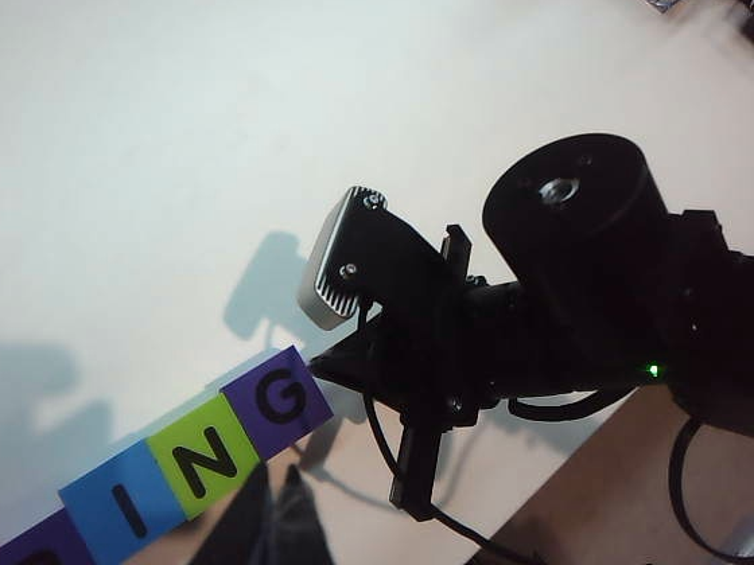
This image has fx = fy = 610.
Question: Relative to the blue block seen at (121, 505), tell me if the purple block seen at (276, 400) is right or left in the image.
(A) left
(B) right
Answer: B

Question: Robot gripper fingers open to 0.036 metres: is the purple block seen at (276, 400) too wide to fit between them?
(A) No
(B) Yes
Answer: B

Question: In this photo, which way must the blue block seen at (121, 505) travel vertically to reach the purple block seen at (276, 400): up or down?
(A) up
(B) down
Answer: A

